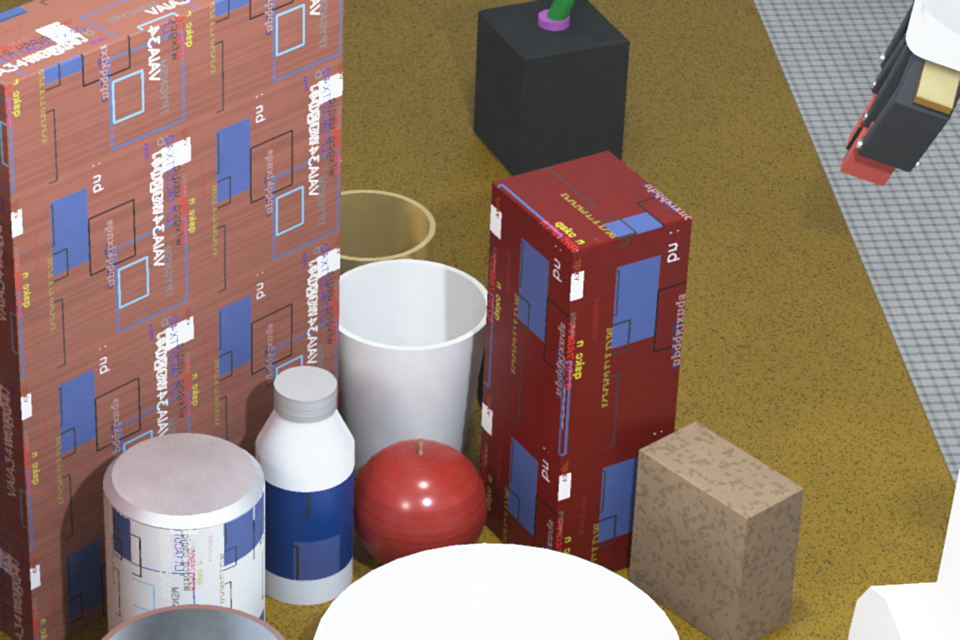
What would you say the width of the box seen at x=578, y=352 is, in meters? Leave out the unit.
0.10
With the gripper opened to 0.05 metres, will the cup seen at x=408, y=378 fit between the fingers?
No.
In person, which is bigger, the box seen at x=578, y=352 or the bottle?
box
